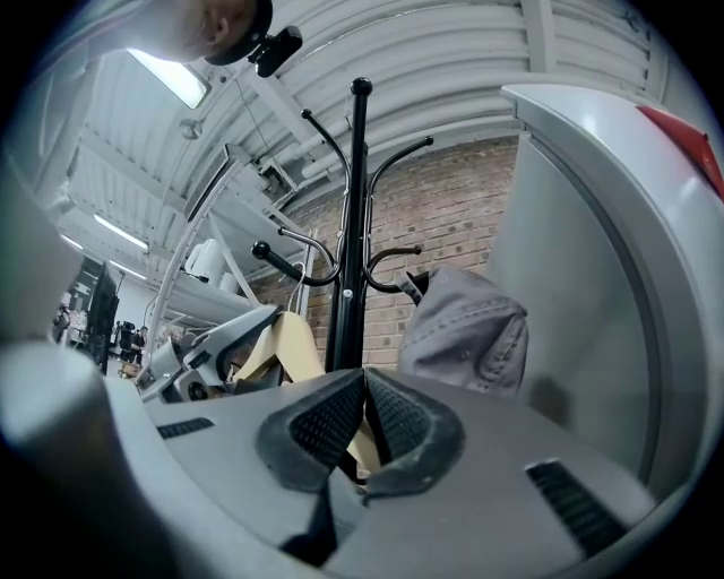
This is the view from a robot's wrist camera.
Could you estimate how much farther the point at (378,234) is from the camera than the point at (399,282), in millimetres? Roughly is fine. 736 mm
Find a grey garment and give the pixel. (464,328)
From the camera, how far is the point at (243,282), in millimetres? Roughly is fine. 604 mm
